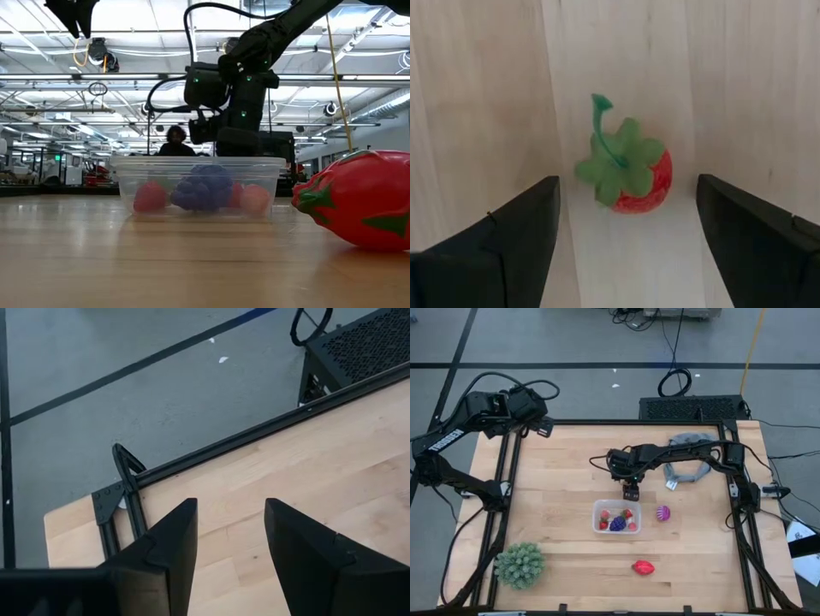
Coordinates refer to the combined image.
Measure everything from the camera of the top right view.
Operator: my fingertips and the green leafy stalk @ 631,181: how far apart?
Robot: roughly 0.3 centimetres
